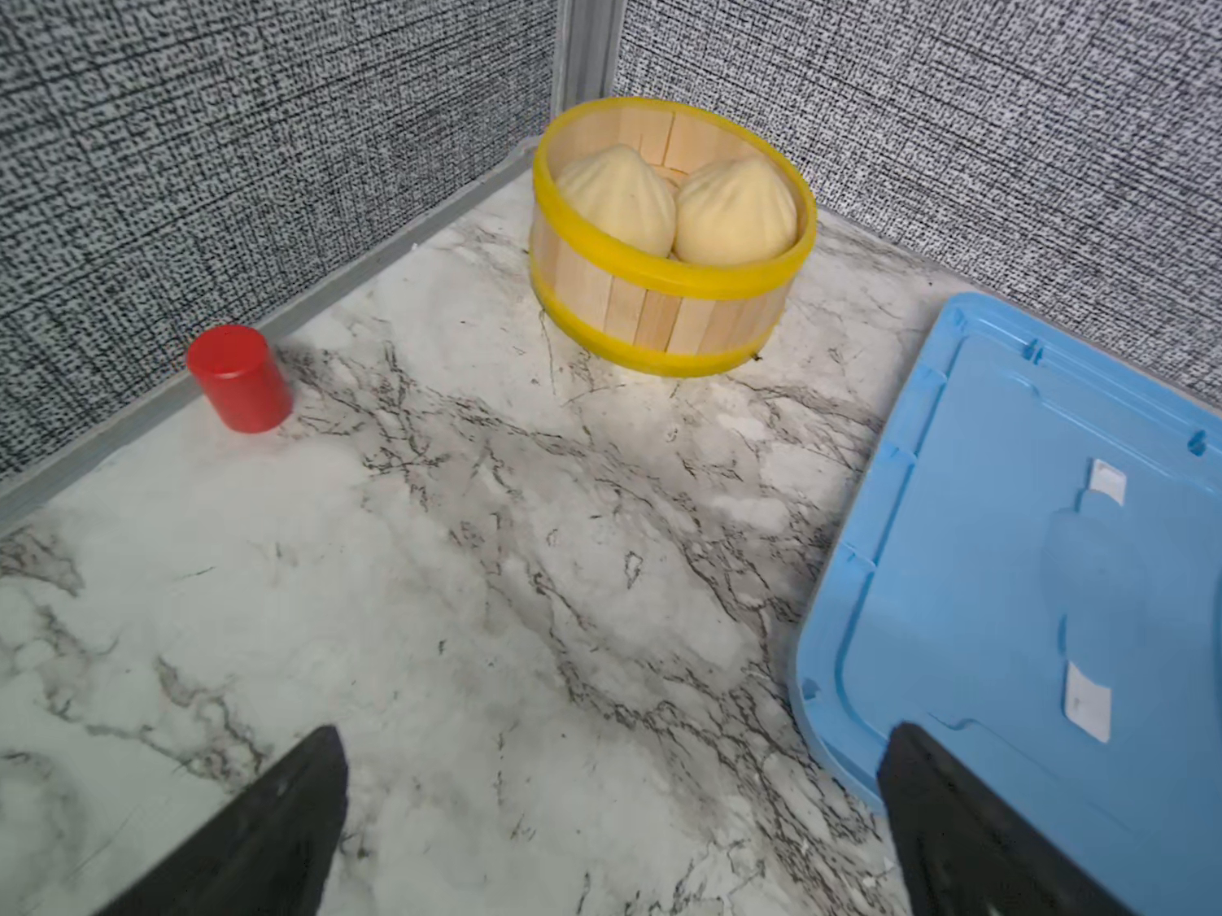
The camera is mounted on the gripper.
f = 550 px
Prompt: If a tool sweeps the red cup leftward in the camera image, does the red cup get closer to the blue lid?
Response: no

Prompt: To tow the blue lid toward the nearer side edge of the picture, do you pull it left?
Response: no

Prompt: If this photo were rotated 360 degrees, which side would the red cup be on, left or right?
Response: left

